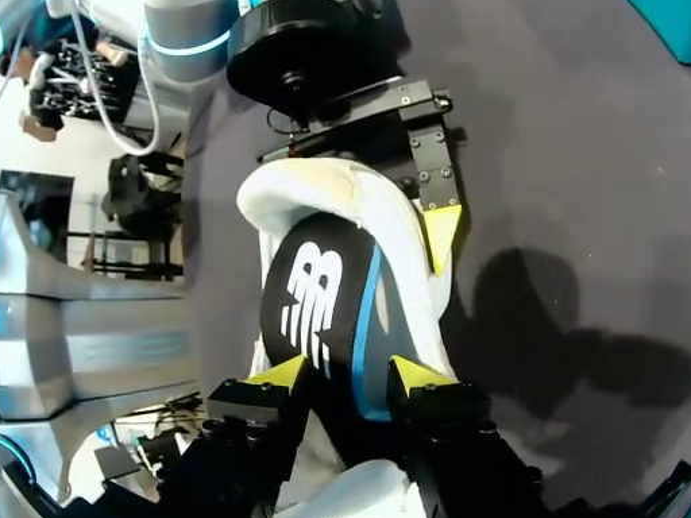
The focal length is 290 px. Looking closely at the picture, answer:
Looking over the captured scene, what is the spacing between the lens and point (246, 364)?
0.287 m

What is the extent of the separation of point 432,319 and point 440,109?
4.20 inches

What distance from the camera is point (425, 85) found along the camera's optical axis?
0.127m

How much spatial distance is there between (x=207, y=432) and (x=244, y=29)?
0.526 ft

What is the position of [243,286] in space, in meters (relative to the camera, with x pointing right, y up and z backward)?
(-0.109, -0.030, -0.291)

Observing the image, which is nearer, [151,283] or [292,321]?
[292,321]

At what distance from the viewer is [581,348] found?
0.126 meters

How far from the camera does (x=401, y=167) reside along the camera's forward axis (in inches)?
7.82

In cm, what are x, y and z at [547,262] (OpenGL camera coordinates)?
(12.4, -0.3, -14.3)

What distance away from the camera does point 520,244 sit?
0.153 metres

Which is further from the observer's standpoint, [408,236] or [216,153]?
[216,153]

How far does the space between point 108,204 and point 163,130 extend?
894 millimetres

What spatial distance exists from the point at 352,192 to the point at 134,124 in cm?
168.4

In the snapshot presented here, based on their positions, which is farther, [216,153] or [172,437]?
[172,437]

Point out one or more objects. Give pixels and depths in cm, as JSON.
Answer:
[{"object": "dark insole", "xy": [317, 305], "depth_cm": 11.5}]

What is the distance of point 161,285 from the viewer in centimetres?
66.7

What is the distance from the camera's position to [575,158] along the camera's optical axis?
131mm

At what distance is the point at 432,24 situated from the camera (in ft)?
0.599
